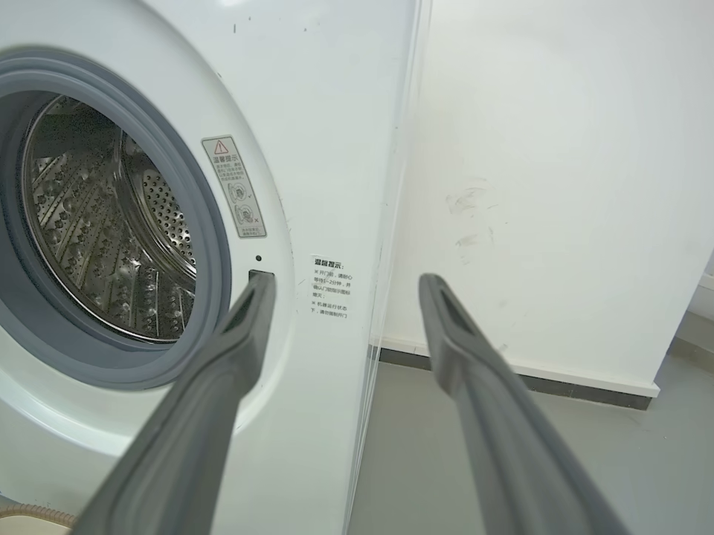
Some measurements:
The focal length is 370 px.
Q1. Not the pixel distance, the real one: how far is point (239, 353) from point (308, 500)? A rough figure will do. Reply in plain English.
A1. The Euclidean distance from point (239, 353) to point (308, 500) measures 379 mm.

Q2. Not the pixel distance, the real one: how far is point (334, 501) from point (692, 289)? A rough figure will do. Reply in plain English.
A2. The Euclidean distance from point (334, 501) to point (692, 289) measures 905 mm.

Q3. Not the pixel distance, the real one: how far is point (530, 449) from point (251, 253)? A rough figure will do. Reply in plain English.
A3. The Euclidean distance from point (530, 449) to point (251, 253) measures 277 mm.

Q4. What's nearer the camera in this picture, point (251, 253) or point (692, 289)? Reply in plain English.
A4. Between point (251, 253) and point (692, 289), the lens is nearest to point (251, 253).

Q5. From where the camera stands, is point (308, 500) or point (239, 353) closer? Reply in plain English.
A5. Of point (308, 500) and point (239, 353), nearest the camera position is point (239, 353).

Q6. Looking at this photo, what's the depth of point (348, 128)? A rough figure will do. Reply in plain English.
A6. In this image, the depth of point (348, 128) is roughly 241 mm.

Q7. Estimate depth: point (334, 501). A rough figure will do. Reply in plain English.
A7. From the lens, point (334, 501) is about 380 mm away.

